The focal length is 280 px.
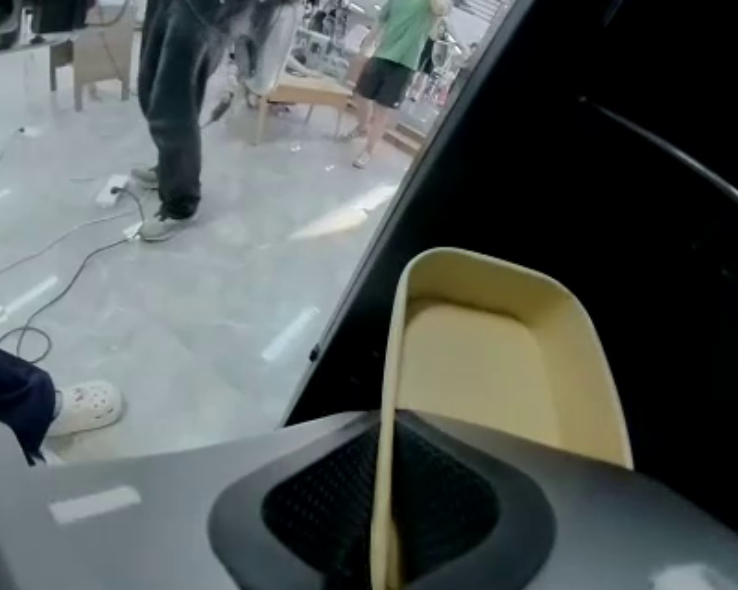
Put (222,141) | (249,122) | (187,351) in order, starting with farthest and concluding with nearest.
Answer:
1. (249,122)
2. (222,141)
3. (187,351)

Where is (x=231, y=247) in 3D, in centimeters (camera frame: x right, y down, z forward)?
(-60.0, -19.8, 115.3)

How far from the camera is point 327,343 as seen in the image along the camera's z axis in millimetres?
301

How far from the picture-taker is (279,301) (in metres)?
1.077

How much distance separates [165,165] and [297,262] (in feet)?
2.331

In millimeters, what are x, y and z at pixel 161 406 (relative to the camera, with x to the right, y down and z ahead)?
(-585, 318, 675)

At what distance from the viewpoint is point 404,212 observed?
0.592ft

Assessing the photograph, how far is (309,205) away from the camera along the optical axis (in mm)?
1586

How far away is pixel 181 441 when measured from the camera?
0.643 meters

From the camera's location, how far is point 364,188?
6.527ft

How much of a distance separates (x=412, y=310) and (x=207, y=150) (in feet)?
6.575

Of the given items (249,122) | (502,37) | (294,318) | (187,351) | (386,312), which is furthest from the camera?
(249,122)

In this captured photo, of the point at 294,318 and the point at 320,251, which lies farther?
the point at 320,251

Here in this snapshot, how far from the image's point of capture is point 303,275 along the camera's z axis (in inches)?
47.85

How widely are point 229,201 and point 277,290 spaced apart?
62.0 centimetres

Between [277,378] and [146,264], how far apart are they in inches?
26.47

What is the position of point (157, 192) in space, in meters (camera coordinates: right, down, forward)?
(-1.047, -0.483, 1.158)

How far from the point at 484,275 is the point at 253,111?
9.373 feet

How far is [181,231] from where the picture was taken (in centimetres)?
109.0

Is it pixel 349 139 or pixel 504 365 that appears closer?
pixel 504 365

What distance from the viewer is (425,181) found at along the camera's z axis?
0.536 feet

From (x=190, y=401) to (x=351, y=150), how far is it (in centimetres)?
238.7
